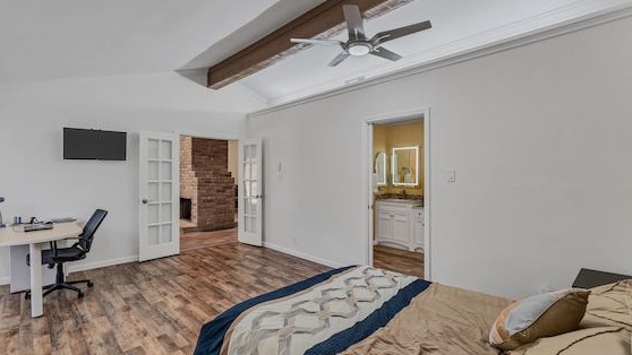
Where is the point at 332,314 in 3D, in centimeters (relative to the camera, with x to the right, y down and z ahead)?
(9, 75, 167)

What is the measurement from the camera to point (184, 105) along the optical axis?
524 centimetres

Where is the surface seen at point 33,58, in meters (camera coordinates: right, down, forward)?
(-2.81, -1.19, 3.08)

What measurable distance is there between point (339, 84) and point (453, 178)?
9.58 ft

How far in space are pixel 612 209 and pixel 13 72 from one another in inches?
229

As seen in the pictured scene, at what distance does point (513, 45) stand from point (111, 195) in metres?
5.32

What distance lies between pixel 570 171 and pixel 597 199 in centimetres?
28

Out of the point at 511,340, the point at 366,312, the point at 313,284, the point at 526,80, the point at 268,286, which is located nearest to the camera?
the point at 511,340

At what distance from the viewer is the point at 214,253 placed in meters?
5.19

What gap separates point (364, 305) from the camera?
1.81 meters

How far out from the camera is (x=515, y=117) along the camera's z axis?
2877 millimetres

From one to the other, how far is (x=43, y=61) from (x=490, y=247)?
494cm

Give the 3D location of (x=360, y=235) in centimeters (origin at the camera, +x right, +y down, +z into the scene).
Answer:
(60, 78, 415)

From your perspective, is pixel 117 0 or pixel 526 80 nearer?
pixel 117 0

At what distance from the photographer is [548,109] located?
2.71m

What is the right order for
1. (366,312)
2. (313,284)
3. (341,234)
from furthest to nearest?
(341,234), (313,284), (366,312)

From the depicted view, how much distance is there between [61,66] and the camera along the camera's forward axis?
351cm

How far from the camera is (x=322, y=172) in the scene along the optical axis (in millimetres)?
4673

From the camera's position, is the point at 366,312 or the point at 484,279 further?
the point at 484,279

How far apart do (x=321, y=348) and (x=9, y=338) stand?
2817 millimetres

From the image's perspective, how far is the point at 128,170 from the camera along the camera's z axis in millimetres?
4715

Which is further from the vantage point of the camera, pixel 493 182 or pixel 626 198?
pixel 493 182

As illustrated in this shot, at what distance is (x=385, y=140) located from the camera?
20.4 ft
